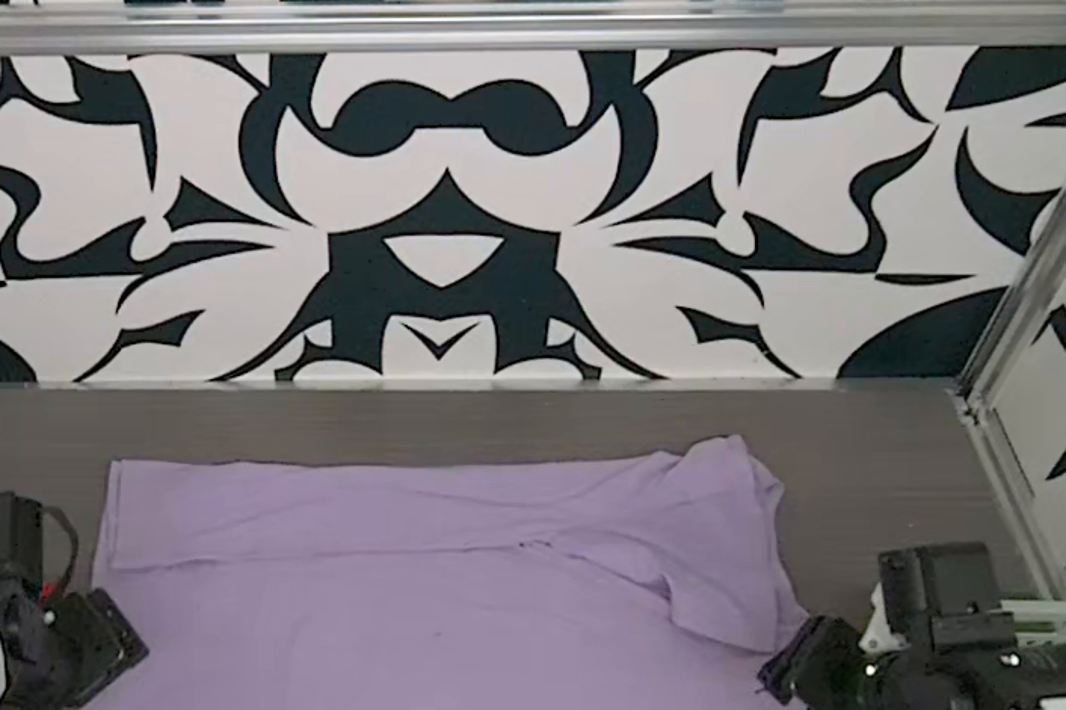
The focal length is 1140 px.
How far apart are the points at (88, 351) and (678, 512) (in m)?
0.65
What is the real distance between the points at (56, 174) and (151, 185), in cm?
8.9
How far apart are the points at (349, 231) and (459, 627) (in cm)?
40.5
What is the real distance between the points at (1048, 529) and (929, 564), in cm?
60.4
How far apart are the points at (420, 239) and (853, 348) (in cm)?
49.5
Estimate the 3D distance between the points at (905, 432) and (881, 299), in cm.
14.4
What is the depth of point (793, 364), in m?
1.27
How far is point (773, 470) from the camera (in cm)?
114.8
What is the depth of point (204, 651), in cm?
103.8
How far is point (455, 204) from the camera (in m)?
1.12
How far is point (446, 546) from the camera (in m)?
1.10
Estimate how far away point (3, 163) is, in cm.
108.5
